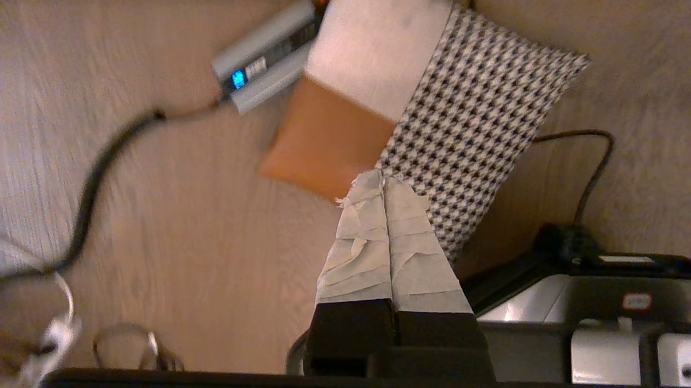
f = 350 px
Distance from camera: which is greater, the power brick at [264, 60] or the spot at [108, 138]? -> spot at [108, 138]
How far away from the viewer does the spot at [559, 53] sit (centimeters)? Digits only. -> 55.9
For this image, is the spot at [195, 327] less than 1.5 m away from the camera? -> yes
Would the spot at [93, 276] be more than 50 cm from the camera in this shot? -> yes
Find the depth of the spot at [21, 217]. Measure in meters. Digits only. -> 0.821
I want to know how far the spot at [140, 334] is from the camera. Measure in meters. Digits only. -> 0.887
